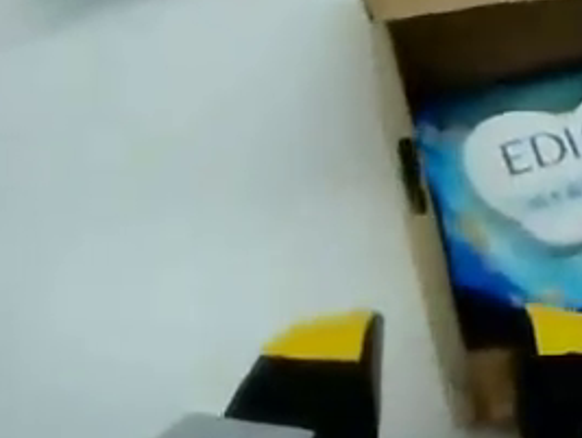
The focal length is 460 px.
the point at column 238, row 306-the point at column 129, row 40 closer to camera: the point at column 238, row 306
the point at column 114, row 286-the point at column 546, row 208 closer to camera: the point at column 546, row 208
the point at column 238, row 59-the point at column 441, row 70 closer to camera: the point at column 441, row 70
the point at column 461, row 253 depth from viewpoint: 0.17 m
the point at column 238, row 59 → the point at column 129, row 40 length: 0.12 m
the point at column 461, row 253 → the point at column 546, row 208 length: 0.05 m
